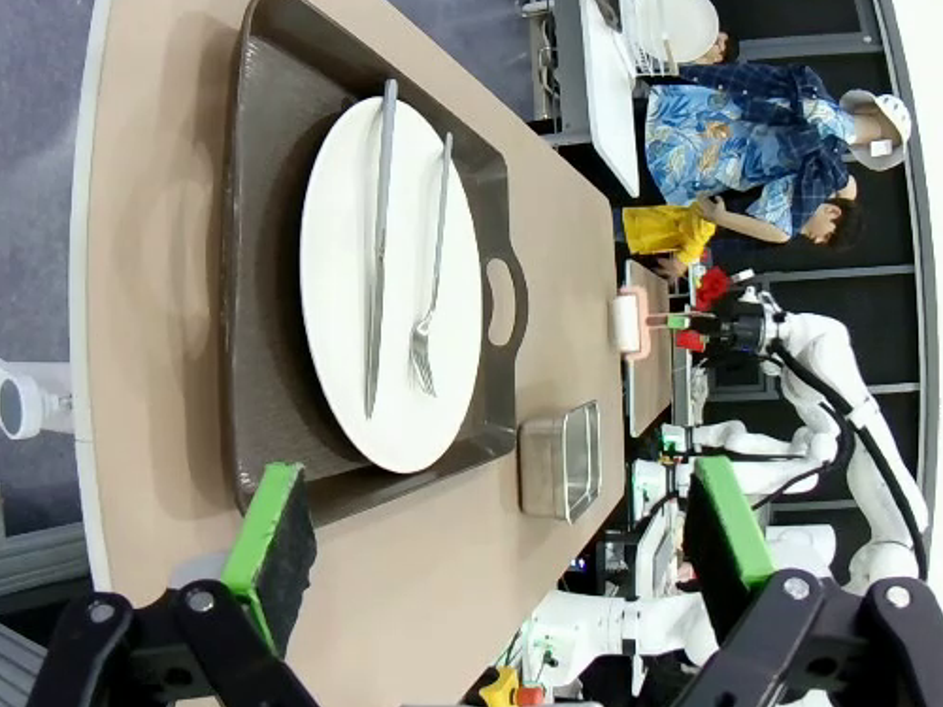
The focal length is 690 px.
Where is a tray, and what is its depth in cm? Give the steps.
Position in the image: (300, 68)
Endpoints: (375, 51), (375, 506)
Span in the image = 506 - 51 = 455 px
Physical span ≈ 28.7 cm
Depth = focal length · physical span / span in the image = 690 · 28.7 / 455 = 43.5 cm
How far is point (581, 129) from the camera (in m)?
1.395
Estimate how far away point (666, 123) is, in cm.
205.5
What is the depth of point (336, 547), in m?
0.401
